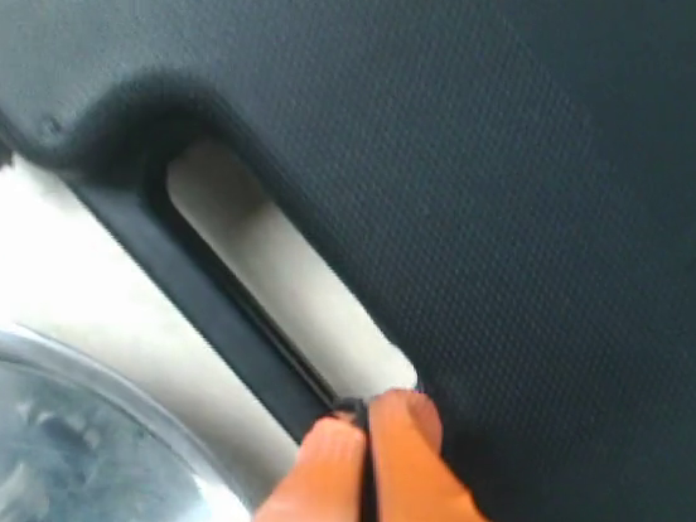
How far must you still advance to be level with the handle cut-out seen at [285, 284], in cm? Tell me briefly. Around 8.5 centimeters to go.
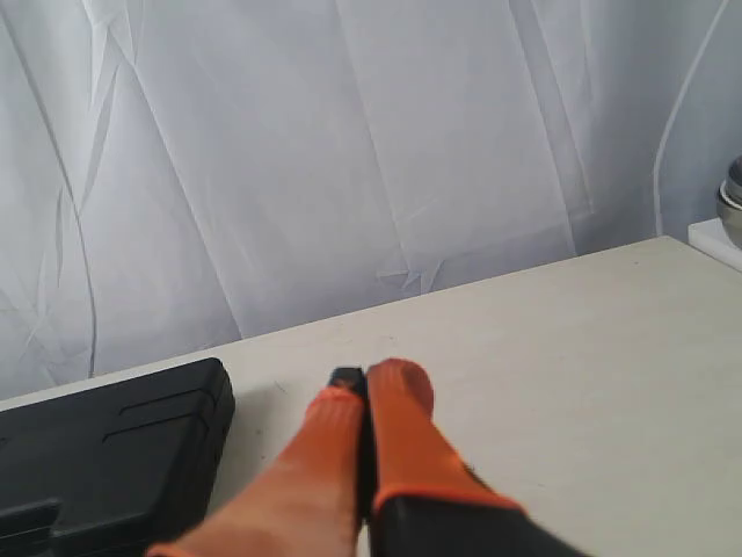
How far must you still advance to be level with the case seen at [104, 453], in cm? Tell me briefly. Around 26.7 centimeters to go.
